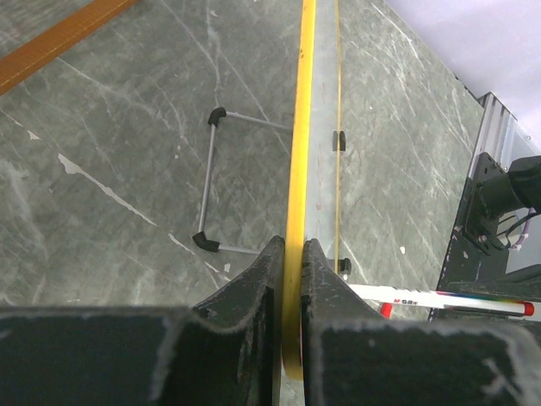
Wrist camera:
The forward distance from the fingertips along the gripper's axis to the shiny plastic marker is 1.6 cm.
To center on the shiny plastic marker, the arm must translate right.
